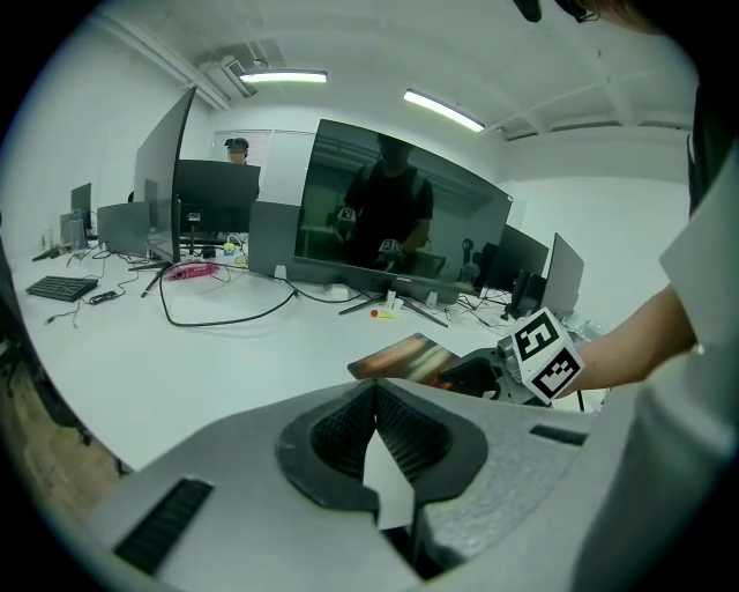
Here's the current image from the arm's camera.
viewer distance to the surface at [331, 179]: 368 mm.
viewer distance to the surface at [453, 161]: 2510 mm.
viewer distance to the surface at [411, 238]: 457 mm.
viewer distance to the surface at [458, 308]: 719 mm.
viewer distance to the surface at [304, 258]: 434 mm.
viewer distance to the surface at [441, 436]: 52 mm.
